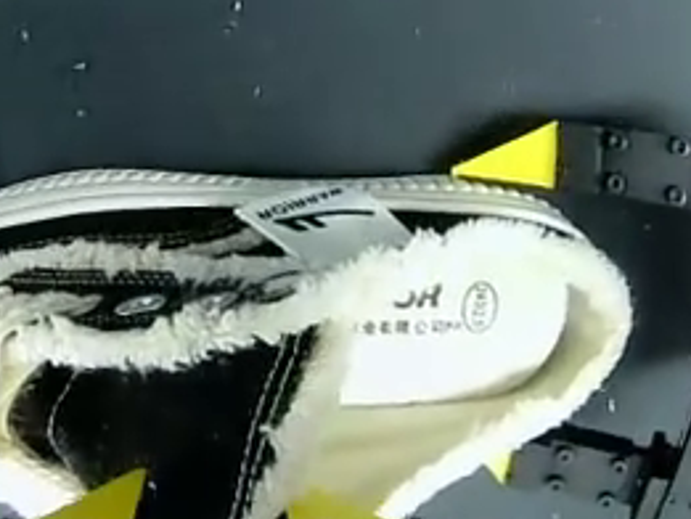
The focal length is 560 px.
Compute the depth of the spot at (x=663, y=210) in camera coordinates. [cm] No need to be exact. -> 20 centimetres
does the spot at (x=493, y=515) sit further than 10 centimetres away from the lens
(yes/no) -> Yes
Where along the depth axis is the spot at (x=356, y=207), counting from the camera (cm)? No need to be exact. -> 15 centimetres
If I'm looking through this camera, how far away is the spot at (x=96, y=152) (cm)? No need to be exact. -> 18 centimetres
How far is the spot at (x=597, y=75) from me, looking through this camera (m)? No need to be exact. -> 0.18 metres
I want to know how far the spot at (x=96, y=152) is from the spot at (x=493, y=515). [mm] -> 226 millimetres
